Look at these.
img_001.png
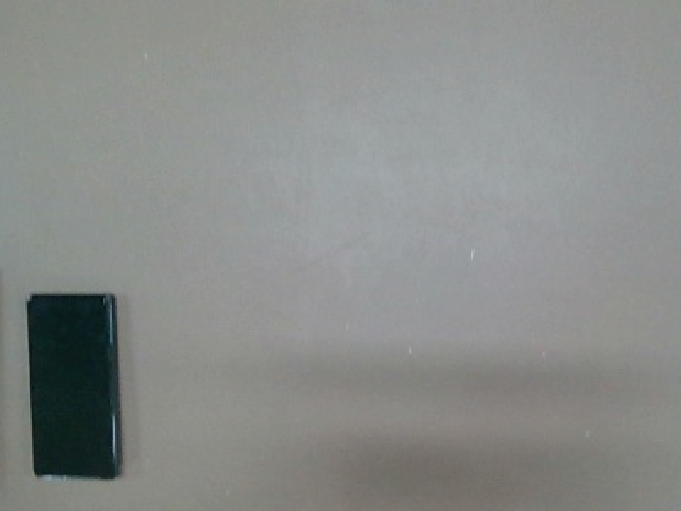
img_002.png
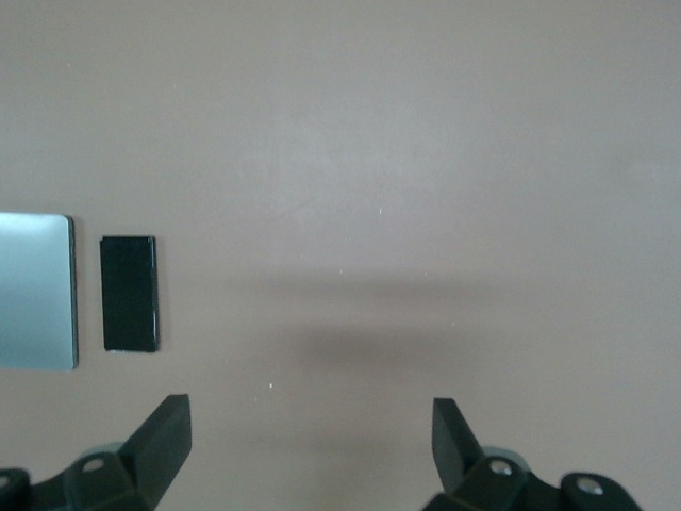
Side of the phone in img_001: left.
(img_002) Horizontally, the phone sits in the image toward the left.
